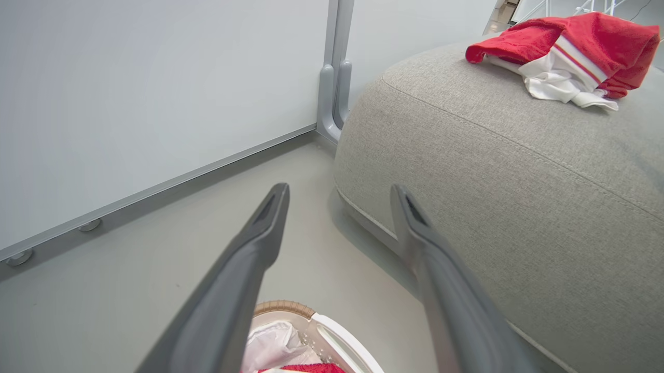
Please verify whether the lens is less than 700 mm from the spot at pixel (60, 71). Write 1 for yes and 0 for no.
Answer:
1
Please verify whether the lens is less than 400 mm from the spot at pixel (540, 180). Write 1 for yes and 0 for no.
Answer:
1
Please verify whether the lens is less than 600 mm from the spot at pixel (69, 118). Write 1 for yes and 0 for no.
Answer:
1
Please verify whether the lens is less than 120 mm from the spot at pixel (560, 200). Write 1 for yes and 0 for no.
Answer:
0
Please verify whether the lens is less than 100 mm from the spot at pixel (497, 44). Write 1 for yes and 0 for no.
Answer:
0
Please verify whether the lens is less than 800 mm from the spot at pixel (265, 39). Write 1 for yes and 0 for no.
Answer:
1
